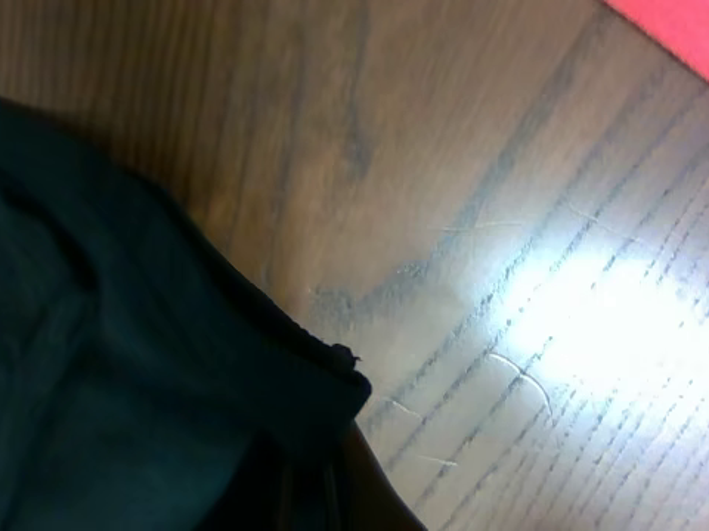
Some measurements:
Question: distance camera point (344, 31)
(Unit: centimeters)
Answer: about 14.5 centimeters

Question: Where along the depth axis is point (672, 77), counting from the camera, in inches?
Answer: about 5.9 inches

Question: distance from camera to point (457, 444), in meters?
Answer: about 0.192 meters

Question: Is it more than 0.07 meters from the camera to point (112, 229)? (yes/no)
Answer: yes

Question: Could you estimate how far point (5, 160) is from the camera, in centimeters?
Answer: about 15.2 centimeters

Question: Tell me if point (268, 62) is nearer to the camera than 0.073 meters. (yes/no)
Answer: no

